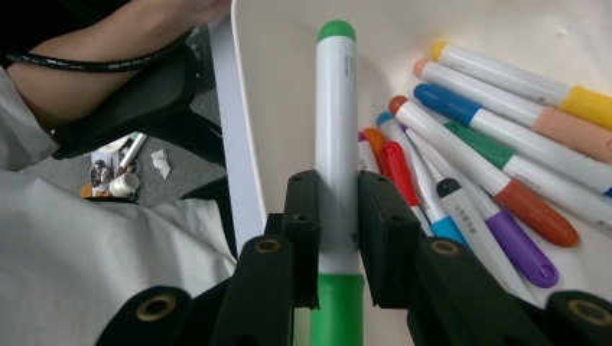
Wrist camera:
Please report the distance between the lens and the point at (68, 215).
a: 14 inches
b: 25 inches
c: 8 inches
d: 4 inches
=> a
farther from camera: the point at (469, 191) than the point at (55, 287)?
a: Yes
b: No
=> b
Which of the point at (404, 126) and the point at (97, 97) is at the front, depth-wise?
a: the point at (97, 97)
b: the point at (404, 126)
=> b
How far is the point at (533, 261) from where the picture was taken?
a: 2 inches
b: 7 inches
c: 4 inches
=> b
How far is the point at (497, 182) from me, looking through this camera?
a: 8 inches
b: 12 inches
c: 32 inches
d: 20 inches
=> a
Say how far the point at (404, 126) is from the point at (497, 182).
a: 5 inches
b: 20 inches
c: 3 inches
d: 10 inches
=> c
